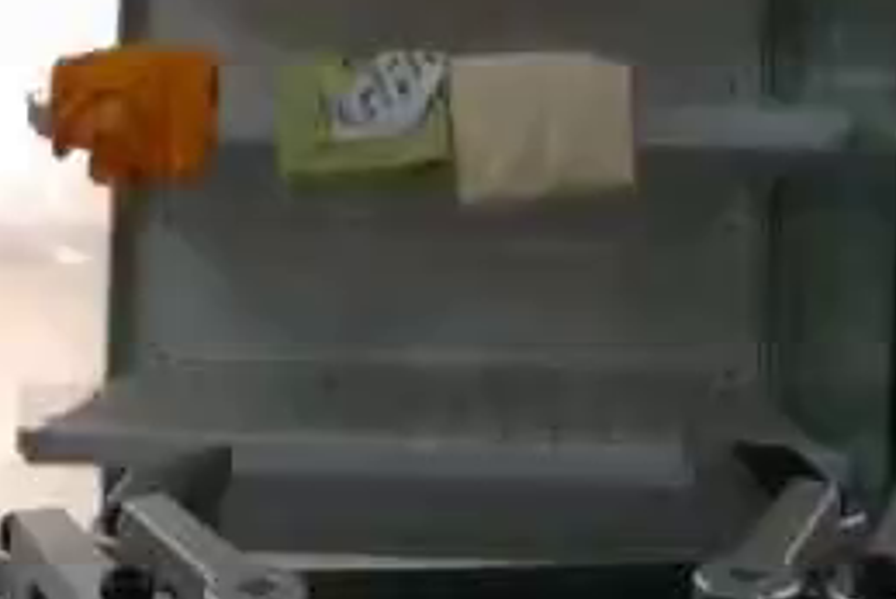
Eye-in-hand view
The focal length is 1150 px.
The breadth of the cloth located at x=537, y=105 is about 0.2 metres.
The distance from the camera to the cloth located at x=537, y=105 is 1.2 metres.
